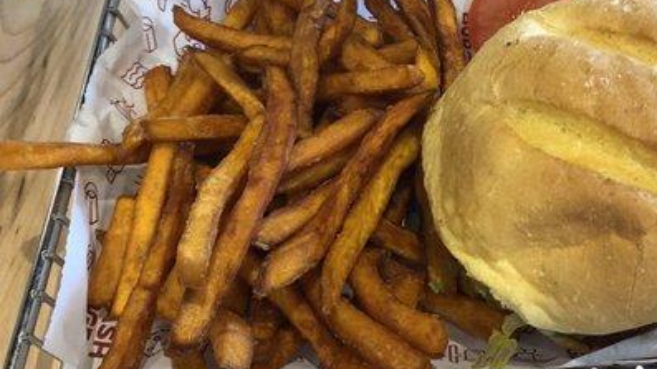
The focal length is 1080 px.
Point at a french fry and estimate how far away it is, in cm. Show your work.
Pixel: (242, 214)
Endpoints: (186, 346), (292, 91)
Apparent span = √((292 - 186)² + (346 - 91)²) = 276 px
True span ≈ 8.4 cm
Distance from the camera = focal length · true span / apparent span = 1080 · 8.4 / 276 = 32.9 cm
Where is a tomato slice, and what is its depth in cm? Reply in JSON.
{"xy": [510, 0], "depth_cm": 41.1}
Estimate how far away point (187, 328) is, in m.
0.320
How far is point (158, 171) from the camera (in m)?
0.349
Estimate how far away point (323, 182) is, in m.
0.355
